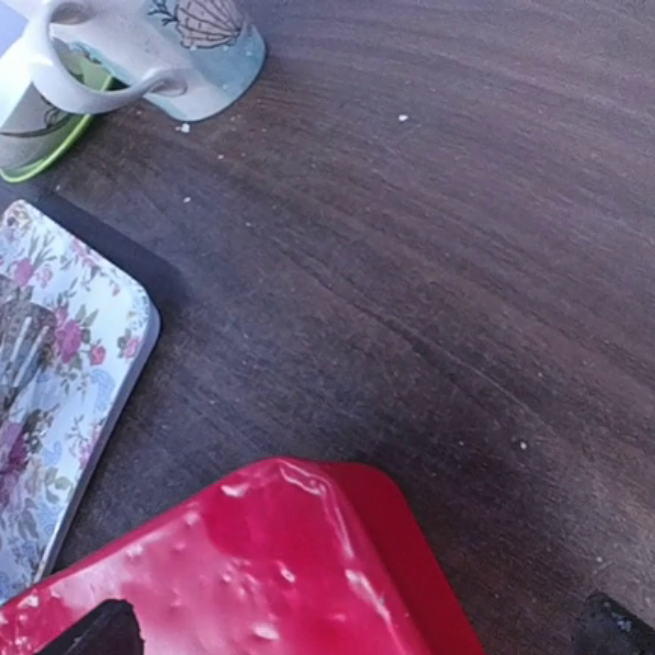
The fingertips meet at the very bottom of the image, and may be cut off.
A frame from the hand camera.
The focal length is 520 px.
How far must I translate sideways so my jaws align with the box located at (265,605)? 2.3 cm to the left, more or less.
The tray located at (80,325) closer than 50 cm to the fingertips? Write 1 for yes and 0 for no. 1
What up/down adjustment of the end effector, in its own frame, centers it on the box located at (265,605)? Move the gripper 2.4 cm down.
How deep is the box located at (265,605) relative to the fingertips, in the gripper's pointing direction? Roughly 2.7 cm ahead of the tips.
